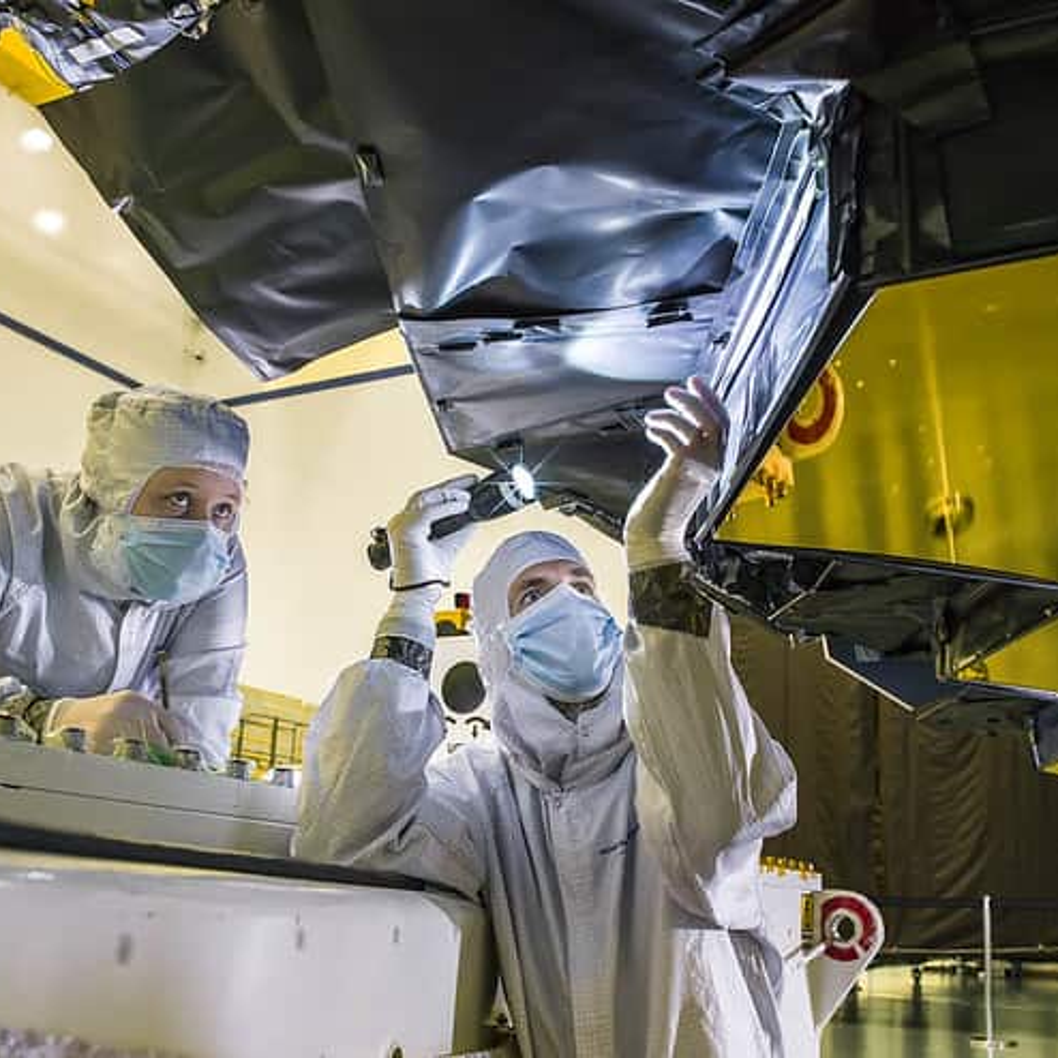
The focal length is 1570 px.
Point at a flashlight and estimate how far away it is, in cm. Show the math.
Location: (480, 508)
Endpoints: (369, 555), (534, 478)
Size in pixels = √((534 − 369)² + (555 − 478)²) = 182 px
Actual size ≈ 17.6 cm
Depth = focal length × actual size / size in pixels = 1570 × 17.6 / 182 = 151.8 cm
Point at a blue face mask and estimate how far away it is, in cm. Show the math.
Location: (564, 645)
Endpoints: (521, 611), (609, 682)
Size in pixels = √((609 − 521)² + (682 − 611)²) = 113 px
Actual size ≈ 10.1 cm
Depth = focal length × actual size / size in pixels = 1570 × 10.1 / 113 = 140.3 cm
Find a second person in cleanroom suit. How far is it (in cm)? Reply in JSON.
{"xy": [71, 592], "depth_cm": 170.4}
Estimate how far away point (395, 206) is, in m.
1.151
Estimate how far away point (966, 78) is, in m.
0.875
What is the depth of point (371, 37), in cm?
103.7
